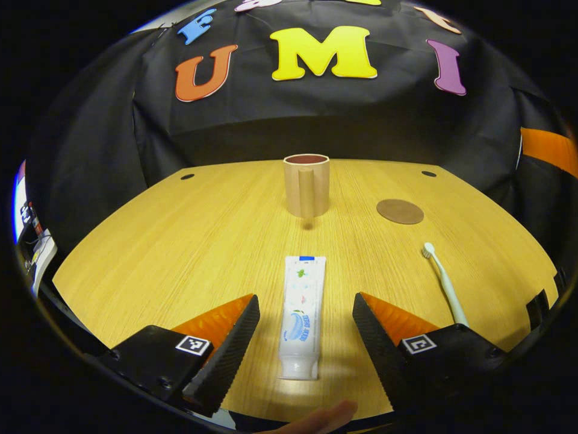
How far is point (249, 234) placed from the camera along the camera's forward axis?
289mm

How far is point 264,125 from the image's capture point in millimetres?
568

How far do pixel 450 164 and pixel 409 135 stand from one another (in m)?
0.230

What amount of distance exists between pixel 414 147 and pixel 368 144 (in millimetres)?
178

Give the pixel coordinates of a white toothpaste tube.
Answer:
(302, 316)

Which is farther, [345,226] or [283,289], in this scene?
[345,226]

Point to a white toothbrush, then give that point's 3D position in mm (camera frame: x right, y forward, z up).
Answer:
(445,283), at (178, 154, -86)

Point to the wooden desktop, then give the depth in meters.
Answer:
(196, 242), 0.280 meters

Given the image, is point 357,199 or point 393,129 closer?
point 357,199

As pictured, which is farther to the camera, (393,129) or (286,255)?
(393,129)

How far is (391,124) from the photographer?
1.639 ft

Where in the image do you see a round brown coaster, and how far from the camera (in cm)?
[399,212], 30.9 cm

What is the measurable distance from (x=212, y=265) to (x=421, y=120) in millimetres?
737

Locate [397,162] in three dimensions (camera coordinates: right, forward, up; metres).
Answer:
(0.385, 0.592, 0.229)

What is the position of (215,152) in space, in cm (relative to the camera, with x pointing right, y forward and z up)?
(-27.9, 64.6, 27.0)

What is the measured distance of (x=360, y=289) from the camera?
0.610ft

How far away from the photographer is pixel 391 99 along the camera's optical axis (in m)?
0.441

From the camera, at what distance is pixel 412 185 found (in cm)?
41.5

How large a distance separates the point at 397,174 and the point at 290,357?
556 millimetres

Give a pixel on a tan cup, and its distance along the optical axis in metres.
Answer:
(307,185), 0.266 metres

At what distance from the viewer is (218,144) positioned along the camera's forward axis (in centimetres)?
62.6

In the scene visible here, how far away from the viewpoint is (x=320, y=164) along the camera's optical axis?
270 millimetres
